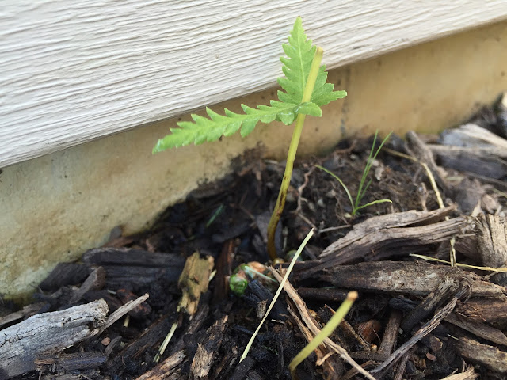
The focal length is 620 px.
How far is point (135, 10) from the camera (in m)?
0.26
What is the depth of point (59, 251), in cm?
31.3
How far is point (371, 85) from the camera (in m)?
0.37
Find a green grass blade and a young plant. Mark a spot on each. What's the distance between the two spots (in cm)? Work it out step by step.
Green grass blade: at (277, 294), depth ≈ 27.8 cm
Young plant: at (283, 110), depth ≈ 27.2 cm
Offset across the image ≈ 8.1 cm
Depth offset = 27.8 - 27.2 = 0.6 cm
Distance = √(offset across the image² + depth offset²) = √(8.1² + 0.6²) = 8.1 cm
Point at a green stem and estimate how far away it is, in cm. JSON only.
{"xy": [291, 156], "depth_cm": 28.2}
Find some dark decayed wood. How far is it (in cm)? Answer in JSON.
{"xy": [208, 349], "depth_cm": 27.6}
